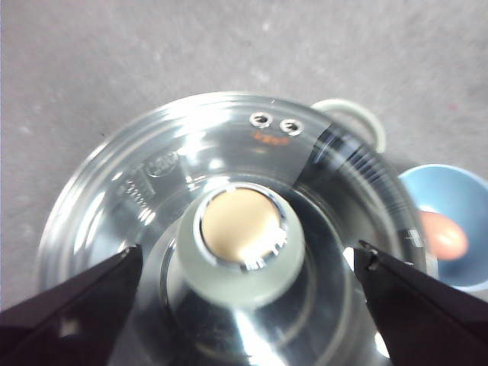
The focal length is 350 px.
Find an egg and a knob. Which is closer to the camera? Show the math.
Egg: pixel (444, 235), depth: about 32.7 cm
Knob: pixel (240, 240), depth: about 16.4 cm
Compare the depths: 16.4 < 32.7
Answer: knob
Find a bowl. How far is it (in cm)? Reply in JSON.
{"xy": [465, 191], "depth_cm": 34.0}
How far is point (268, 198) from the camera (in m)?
0.17
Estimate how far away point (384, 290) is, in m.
0.11
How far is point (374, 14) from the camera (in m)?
0.50
